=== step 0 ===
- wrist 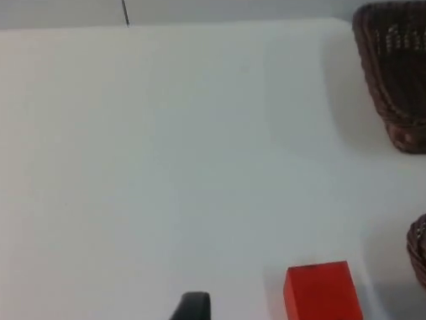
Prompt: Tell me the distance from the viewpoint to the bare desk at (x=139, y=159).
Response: 53.9cm

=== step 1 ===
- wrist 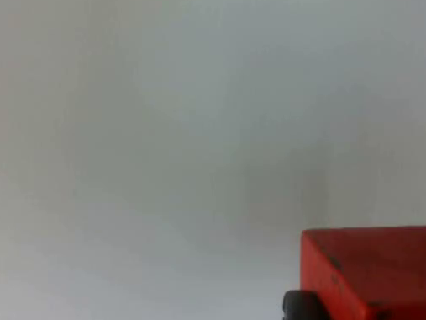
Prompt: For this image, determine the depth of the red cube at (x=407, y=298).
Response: 8.8cm

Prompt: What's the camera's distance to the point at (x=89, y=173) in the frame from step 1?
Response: 20.5cm

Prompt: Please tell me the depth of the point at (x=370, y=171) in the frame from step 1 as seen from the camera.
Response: 21.5cm

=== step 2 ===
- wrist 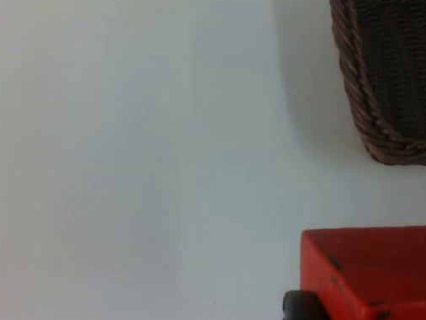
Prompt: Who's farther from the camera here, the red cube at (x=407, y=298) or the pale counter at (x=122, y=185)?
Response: the pale counter

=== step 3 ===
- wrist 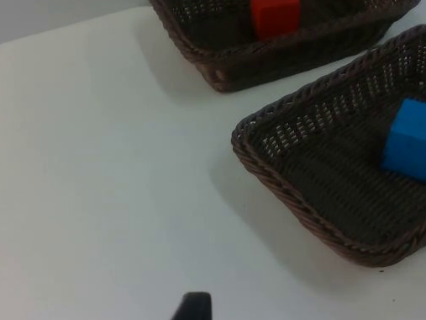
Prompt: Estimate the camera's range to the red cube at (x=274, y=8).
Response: 60.8cm

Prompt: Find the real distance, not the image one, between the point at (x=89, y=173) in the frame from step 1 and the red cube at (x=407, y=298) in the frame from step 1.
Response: 14.5cm

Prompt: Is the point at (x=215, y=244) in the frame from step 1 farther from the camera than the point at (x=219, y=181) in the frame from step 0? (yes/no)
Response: no

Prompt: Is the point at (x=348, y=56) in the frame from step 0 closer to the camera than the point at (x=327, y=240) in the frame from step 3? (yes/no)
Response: no

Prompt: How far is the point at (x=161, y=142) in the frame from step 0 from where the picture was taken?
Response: 55.4cm

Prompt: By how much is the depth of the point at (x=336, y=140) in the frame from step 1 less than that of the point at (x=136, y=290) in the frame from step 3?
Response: 22.9cm

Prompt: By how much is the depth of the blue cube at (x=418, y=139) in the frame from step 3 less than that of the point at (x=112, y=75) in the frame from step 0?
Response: 16.5cm

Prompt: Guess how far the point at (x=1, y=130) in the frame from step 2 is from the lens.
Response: 37.4cm

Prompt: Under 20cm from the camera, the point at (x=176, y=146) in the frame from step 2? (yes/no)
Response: no

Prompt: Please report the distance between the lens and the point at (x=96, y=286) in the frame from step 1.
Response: 20.5cm

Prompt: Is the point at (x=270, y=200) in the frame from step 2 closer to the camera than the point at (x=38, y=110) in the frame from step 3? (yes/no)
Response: yes

